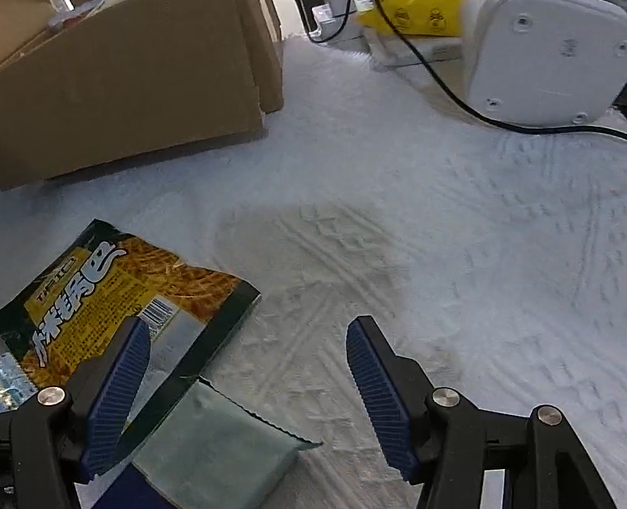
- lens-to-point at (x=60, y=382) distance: 15.4 cm
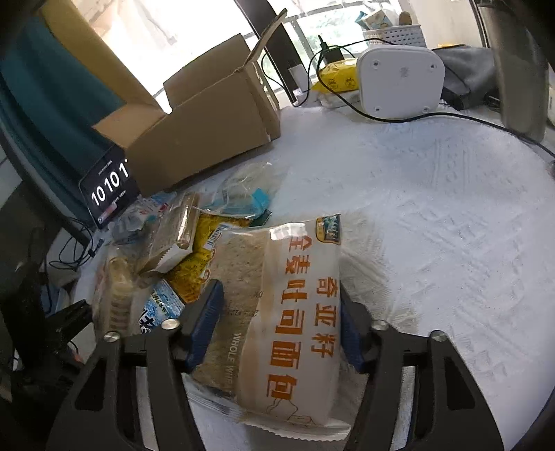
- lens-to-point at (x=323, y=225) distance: 12.2 cm
